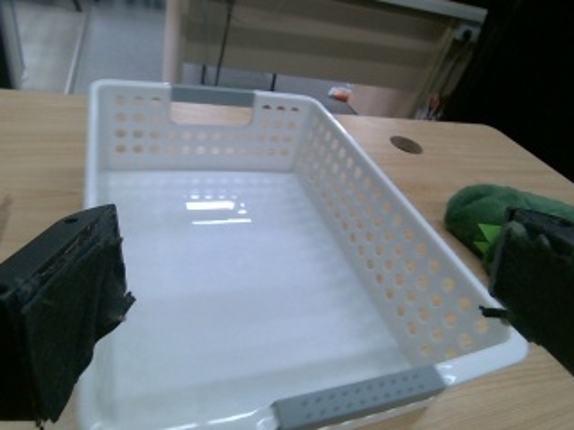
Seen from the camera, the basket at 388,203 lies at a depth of 29.2cm.
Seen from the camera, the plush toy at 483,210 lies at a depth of 38.8cm.
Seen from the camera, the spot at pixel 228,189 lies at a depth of 37.8cm.
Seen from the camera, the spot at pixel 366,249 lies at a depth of 31.5cm.
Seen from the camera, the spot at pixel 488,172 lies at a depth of 56.6cm.
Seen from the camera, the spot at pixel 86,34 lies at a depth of 249.1cm.
